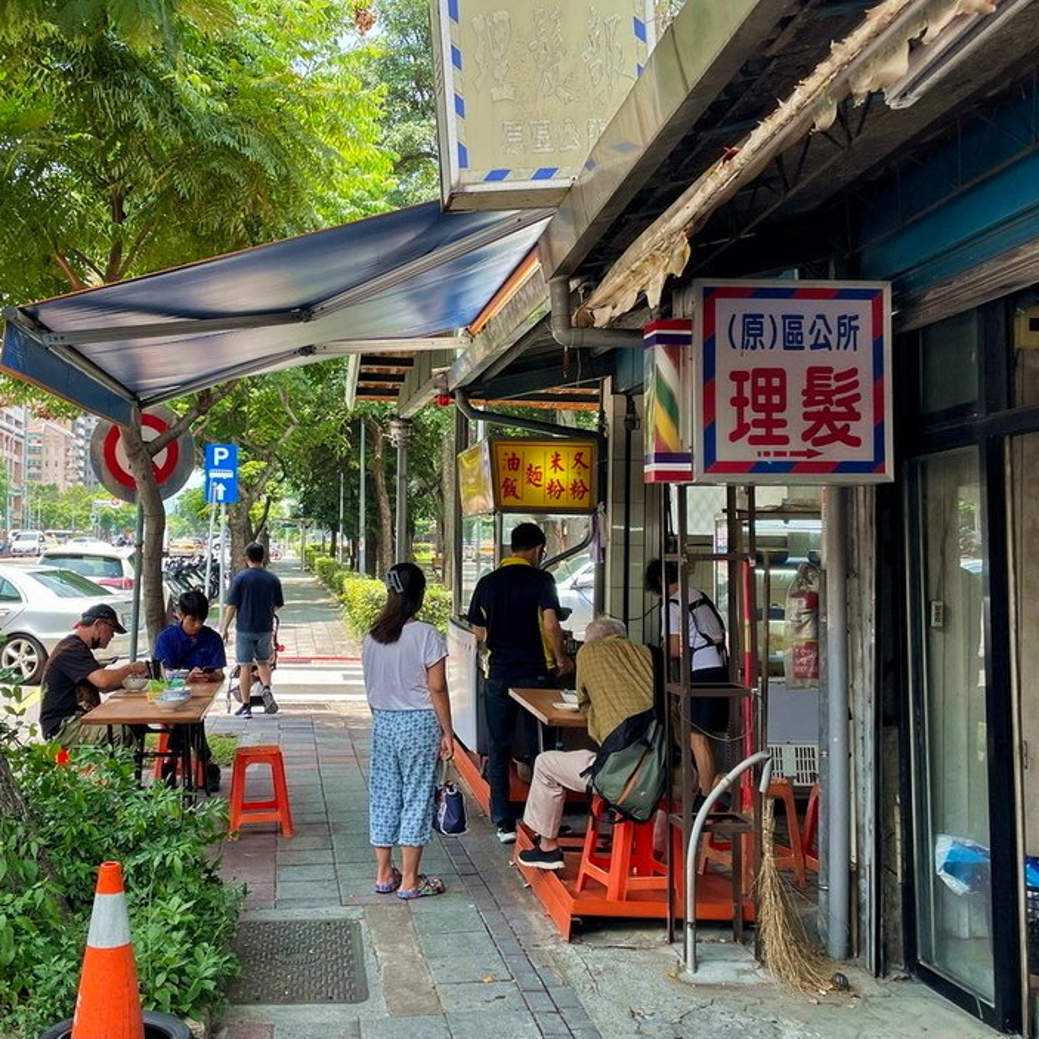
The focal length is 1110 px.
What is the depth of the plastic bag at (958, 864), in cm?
399.0
